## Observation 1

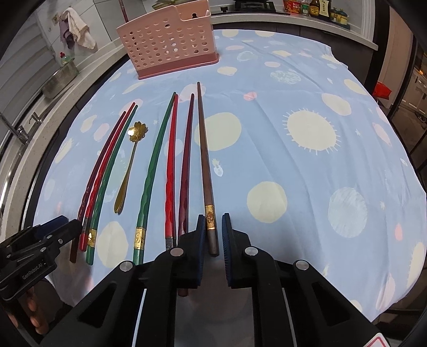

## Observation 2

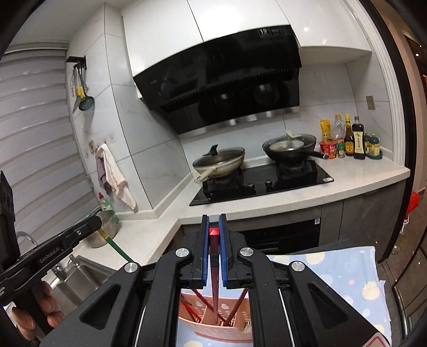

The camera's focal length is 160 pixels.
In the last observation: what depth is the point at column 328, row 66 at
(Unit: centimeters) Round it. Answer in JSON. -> {"answer_cm": 78}
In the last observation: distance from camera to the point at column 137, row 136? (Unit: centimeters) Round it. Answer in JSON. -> {"answer_cm": 80}
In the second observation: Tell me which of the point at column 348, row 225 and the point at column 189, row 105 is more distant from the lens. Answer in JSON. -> {"answer": "point at column 189, row 105"}
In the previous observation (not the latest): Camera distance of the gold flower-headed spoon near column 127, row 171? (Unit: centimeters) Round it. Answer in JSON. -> {"answer_cm": 17}
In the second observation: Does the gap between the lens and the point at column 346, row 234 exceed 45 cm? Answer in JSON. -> {"answer": true}
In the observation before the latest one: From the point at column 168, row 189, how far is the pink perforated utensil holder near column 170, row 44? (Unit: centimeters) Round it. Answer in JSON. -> {"answer_cm": 28}
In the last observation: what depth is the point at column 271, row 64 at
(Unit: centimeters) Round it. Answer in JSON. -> {"answer_cm": 64}
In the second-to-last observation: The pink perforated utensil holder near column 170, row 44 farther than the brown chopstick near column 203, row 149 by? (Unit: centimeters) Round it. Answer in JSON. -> {"answer_cm": 6}
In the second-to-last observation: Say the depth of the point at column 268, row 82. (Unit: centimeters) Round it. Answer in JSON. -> {"answer_cm": 20}
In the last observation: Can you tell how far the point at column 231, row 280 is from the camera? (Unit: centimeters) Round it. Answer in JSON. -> {"answer_cm": 6}
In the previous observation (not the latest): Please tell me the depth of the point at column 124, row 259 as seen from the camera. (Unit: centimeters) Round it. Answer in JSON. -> {"answer_cm": 12}
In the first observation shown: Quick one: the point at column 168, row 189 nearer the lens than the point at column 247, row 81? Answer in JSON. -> {"answer": true}
